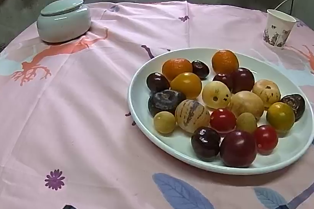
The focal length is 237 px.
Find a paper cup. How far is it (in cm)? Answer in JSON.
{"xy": [279, 23], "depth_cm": 43.9}
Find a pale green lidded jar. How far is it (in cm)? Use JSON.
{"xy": [64, 19], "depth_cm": 44.0}
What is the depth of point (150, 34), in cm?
49.9
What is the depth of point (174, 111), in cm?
28.8
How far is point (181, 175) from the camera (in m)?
0.252
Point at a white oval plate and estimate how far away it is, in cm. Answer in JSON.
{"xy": [302, 153], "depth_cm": 23.6}
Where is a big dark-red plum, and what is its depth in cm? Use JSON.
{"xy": [238, 148], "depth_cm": 23.1}
